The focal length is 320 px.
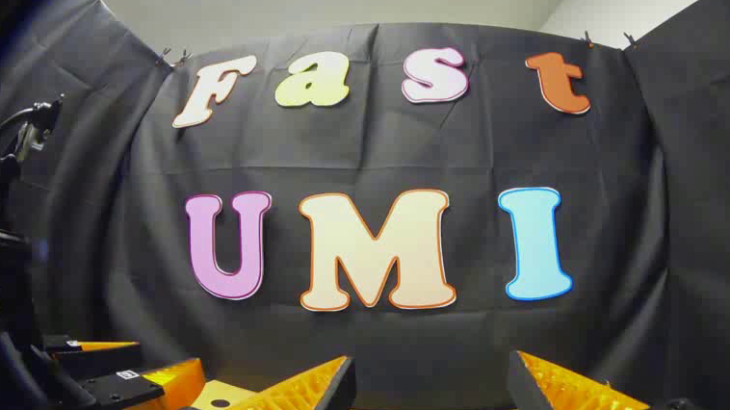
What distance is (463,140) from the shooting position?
30.80 inches

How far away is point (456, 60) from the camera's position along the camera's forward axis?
0.91 meters

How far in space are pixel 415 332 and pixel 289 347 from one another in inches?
12.44

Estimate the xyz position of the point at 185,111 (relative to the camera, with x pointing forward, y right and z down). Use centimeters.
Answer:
(94.6, -68.5, -38.9)

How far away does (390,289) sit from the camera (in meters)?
0.66

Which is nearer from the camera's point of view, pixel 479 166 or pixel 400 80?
pixel 479 166

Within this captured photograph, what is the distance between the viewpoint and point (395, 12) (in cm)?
214.2

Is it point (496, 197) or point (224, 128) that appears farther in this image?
point (224, 128)

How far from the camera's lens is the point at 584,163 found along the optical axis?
27.57 inches

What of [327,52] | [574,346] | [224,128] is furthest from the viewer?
[327,52]

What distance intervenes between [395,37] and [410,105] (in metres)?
0.40

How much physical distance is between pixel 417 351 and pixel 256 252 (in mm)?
460

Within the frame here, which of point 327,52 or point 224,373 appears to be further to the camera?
point 327,52

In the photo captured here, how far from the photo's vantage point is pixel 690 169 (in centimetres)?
53.0

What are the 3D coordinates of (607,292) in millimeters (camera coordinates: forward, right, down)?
(573, 602, 251)

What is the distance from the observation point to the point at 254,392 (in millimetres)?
675

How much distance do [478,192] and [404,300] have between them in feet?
1.14

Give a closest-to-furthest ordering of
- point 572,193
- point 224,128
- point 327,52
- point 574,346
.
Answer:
1. point 574,346
2. point 572,193
3. point 224,128
4. point 327,52

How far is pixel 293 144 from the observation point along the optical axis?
0.82 metres

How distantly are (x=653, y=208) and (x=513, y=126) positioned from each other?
1.735ft

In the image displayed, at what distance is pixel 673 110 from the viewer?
1.960 ft

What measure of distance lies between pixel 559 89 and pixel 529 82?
10.8cm

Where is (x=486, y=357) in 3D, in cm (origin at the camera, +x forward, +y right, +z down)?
(58.3, 26.1, 39.8)
